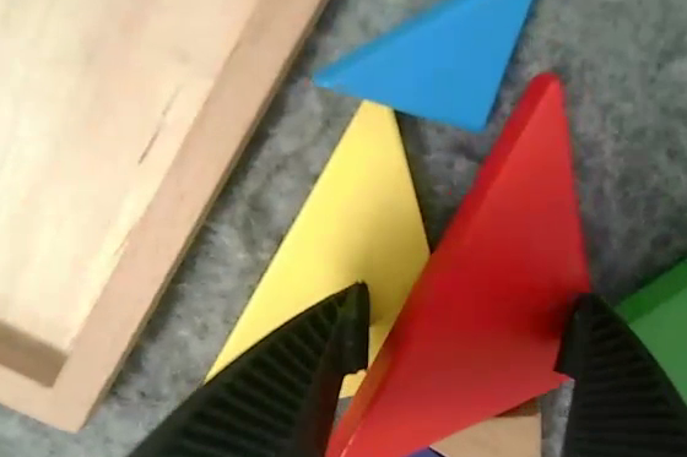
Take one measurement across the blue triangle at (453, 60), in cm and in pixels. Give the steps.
True span ≈ 2.3 cm
Edges: (426, 11), (486, 119)
Span in the image = √((486 - 426)² + (119 - 11)²) = 124 px
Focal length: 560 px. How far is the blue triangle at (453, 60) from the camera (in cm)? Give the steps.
Depth = focal length × true span / span in the image = 560 × 2.3 / 124 = 10.4 cm
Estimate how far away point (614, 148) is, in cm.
11.8
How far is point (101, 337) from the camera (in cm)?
12.4
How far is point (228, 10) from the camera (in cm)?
10.6
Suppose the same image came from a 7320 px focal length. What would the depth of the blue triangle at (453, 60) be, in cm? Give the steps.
Depth = focal length × true span / span in the image = 7320 × 2.3 / 124 = 135.8 cm
